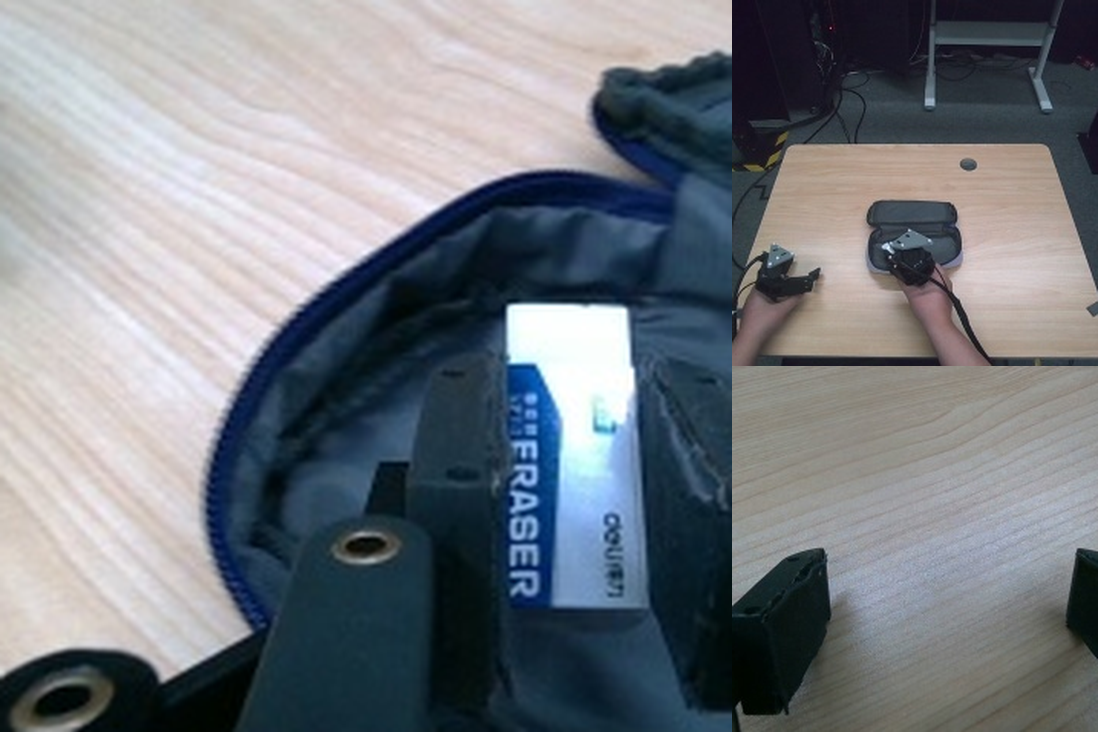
1. Depth estimate for the white eraser located at x=572, y=414, please.
around 0.094 meters
2. Depth estimate for the spot at x=317, y=557, please.
around 0.071 meters
3. Depth estimate for the spot at x=539, y=256, please.
around 0.169 meters
4. Depth estimate for the spot at x=598, y=320, please.
around 0.101 meters
5. Depth estimate for the spot at x=155, y=689, please.
around 0.064 meters
